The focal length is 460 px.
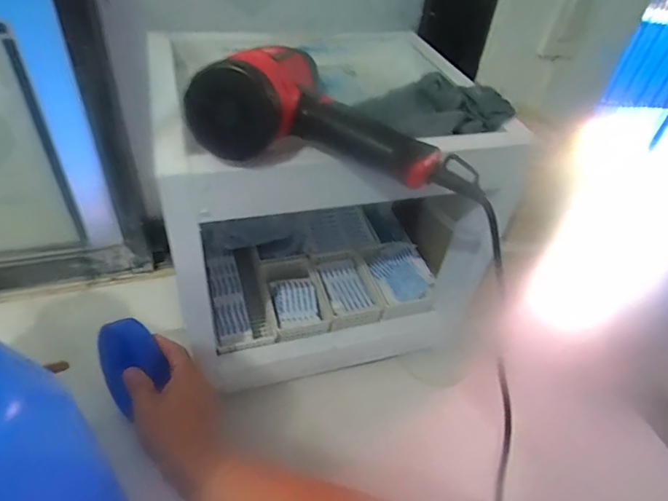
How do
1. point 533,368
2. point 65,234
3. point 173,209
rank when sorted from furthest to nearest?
point 533,368, point 65,234, point 173,209

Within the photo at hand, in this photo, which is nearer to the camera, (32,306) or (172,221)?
(172,221)

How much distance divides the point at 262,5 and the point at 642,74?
44.4 cm

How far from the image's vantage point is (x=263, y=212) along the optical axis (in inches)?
15.59

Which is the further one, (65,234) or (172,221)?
(65,234)

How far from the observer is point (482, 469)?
0.56 meters

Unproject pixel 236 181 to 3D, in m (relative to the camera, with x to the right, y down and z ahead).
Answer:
(-0.080, -0.056, 0.375)

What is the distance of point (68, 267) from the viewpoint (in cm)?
70.4

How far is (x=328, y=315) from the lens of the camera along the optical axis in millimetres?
611

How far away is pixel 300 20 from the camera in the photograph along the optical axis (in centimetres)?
60.9

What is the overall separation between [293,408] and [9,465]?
0.38 metres

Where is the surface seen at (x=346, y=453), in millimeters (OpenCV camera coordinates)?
(15, 251, 565)

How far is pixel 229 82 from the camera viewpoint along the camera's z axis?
1.062 feet

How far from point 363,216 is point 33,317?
1.719 ft

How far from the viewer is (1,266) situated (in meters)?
0.67

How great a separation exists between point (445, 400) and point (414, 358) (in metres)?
0.07

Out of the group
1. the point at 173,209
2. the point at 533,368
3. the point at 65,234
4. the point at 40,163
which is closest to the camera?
the point at 173,209

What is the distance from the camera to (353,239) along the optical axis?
2.364 feet

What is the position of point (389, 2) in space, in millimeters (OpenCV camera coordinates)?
(76, -339, 626)

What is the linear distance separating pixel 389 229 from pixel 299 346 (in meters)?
0.28

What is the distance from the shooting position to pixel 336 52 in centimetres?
62.0

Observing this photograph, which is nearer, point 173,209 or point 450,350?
point 173,209

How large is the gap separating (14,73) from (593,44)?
2.450ft
